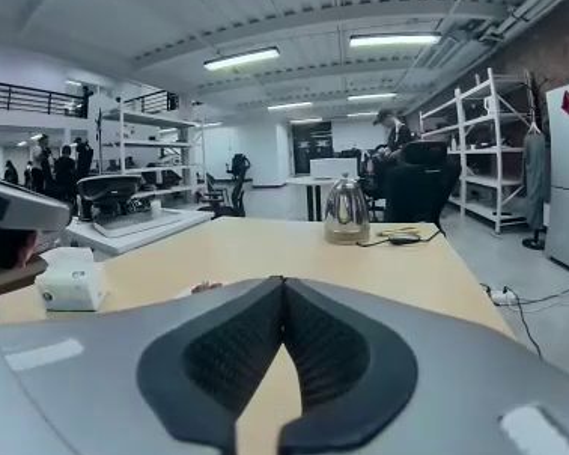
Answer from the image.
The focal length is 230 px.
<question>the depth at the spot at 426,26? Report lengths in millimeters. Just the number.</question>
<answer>1981</answer>
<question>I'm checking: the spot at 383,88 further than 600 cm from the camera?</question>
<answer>No.</answer>
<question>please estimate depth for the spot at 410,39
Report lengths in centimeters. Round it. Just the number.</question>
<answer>191</answer>
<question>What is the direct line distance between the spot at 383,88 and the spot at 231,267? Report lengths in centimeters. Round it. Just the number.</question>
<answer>523</answer>
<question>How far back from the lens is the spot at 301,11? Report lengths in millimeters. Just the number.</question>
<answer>1889</answer>
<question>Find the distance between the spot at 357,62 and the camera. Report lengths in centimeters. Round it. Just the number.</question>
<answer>333</answer>
